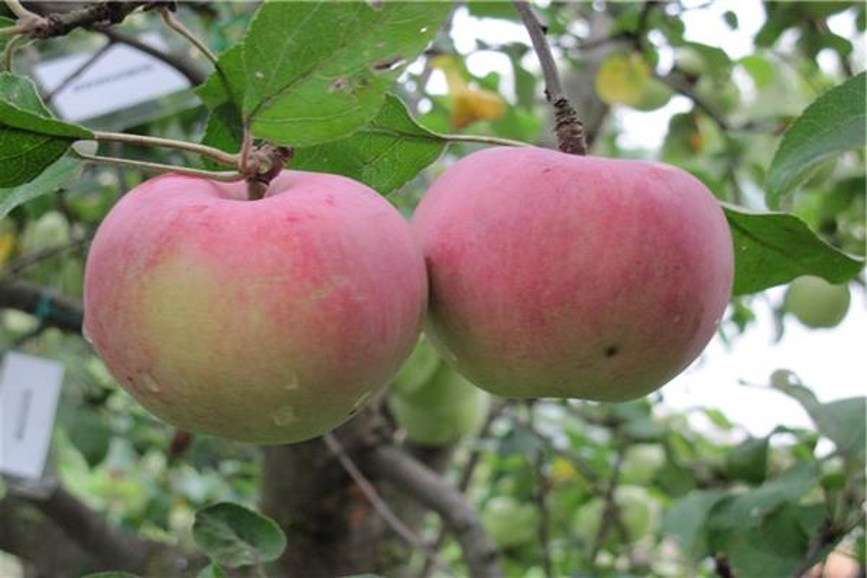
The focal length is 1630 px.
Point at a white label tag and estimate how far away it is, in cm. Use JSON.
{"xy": [109, 80], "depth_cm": 68.2}
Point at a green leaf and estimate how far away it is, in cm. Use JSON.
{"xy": [377, 151], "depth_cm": 43.9}
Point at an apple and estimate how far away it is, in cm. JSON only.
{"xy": [255, 301], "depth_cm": 37.7}
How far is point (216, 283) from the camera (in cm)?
37.7
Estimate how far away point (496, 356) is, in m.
0.41
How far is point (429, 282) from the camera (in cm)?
41.0
